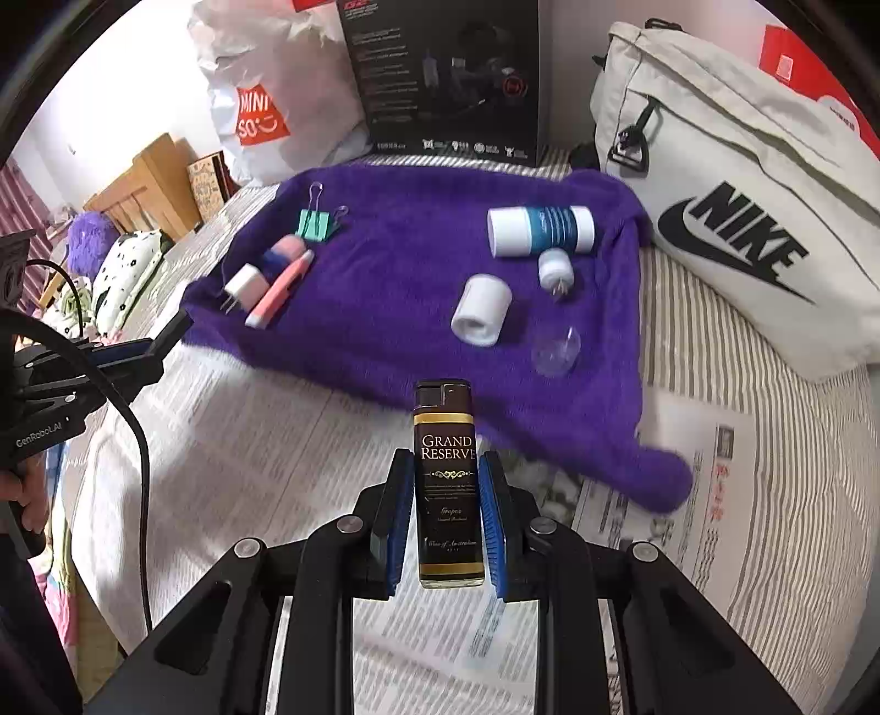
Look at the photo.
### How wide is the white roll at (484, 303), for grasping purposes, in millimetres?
27 millimetres

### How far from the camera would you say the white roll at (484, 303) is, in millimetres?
188 millimetres

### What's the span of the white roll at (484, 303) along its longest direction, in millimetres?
44 millimetres

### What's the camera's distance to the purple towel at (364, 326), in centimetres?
22.5 centimetres

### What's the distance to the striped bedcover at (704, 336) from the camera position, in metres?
0.197 metres

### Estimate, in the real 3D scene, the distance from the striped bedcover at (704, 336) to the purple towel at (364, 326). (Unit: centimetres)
24.8 centimetres

